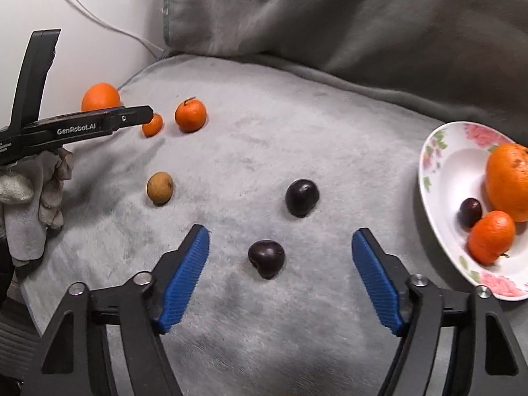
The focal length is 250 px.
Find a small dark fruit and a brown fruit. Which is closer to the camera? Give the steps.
Small dark fruit: at (266, 255), depth ≈ 14.8 cm
Brown fruit: at (160, 183), depth ≈ 19.2 cm
Compare the depths: 14.8 < 19.2
Answer: small dark fruit
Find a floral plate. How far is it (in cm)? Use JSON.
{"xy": [454, 155], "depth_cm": 18.6}
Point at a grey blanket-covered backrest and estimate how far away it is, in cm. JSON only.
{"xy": [426, 29], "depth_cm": 18.5}
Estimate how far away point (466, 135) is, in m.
0.190
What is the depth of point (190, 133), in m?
0.258
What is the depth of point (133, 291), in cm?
6.1
